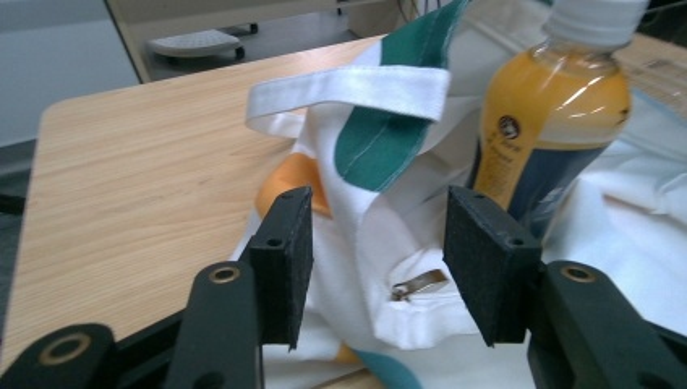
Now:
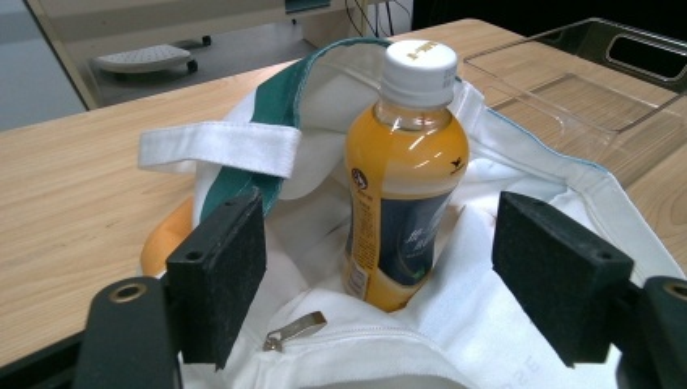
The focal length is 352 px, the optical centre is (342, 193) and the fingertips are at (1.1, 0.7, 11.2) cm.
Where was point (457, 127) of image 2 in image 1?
[622, 76]
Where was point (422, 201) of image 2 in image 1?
[577, 153]
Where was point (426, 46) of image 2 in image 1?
out of view
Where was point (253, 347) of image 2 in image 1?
[383, 296]
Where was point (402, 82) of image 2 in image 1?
[585, 15]
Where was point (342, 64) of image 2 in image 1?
[476, 16]
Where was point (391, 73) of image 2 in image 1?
[571, 6]
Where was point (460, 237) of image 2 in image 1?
[578, 209]
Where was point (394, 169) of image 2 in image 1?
[556, 114]
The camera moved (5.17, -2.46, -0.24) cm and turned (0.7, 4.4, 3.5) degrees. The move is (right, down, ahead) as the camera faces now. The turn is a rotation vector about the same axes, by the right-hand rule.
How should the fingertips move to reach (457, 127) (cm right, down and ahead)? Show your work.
Same point in image 1: (622, 76)
Lens distortion: small
With the camera's turn undone = (622, 76) rotated by (-0.7, -4.4, -3.5) degrees = (572, 72)
Parallax in x = 572 - 457 = 115 px
Pixels from centre = 572 - 342 = 230 px
Depth = (focal length · move right - pixels from centre · move ahead) / parallax = (352 · 5.17 - 230 · (-0.24)) / 115 = (1819.84 - (-55.2)) / 115 = 1875.04 / 115 = 16.3 cm
Right of the camera = (x - centre x) · depth / focal length = (457 - 342) · 16.3 / 352 = 5.3 cm
Down from the camera = (y - centre y) · depth / focal length = (127 - 193) · 16.3 / 352 = -3.1 cm
From the fingertips = (right, down, depth) - fingertips = (5.3, -3.1, 16.3) - (1.1, 0.7, 11.2) = (4.2, -3.8, 5.1) cm
Between the fingers? no
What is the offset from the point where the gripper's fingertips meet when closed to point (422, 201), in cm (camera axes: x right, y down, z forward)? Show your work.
Same point in image 1: (577, 153)
Lens distortion: small
With the camera's turn undone = (577, 153) rotated by (-0.7, -4.4, -3.5) degrees = (537, 146)
Parallax in x = 537 - 422 = 115 px
Pixels from centre = 537 - 342 = 195 px
Depth = (focal length · move right - pixels from centre · move ahead) / parallax = (352 · 5.17 - 195 · (-0.24)) / 115 = (1819.84 - (-46.8)) / 115 = 1866.64 / 115 = 16.2 cm
Right of the camera = (x - centre x) · depth / focal length = (422 - 342) · 16.2 / 352 = 3.7 cm
Down from the camera = (y - centre y) · depth / focal length = (201 - 193) · 16.2 / 352 = 0.4 cm
From the fingertips = (right, down, depth) - fingertips = (3.7, 0.4, 16.2) - (1.1, 0.7, 11.2) = (2.6, -0.3, 5.0) cm
Between the fingers? no
